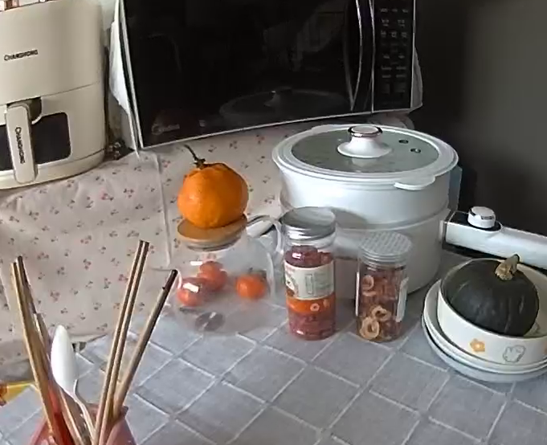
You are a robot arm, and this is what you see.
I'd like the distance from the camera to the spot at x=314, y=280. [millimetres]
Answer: 529 mm.
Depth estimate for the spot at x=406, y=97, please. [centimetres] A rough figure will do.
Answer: 80 cm.
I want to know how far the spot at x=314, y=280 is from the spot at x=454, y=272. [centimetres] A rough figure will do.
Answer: 16 cm.
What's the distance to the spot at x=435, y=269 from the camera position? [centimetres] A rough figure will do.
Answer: 64 cm.
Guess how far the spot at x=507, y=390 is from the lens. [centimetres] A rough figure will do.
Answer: 46 cm.
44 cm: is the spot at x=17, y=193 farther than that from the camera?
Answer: Yes.
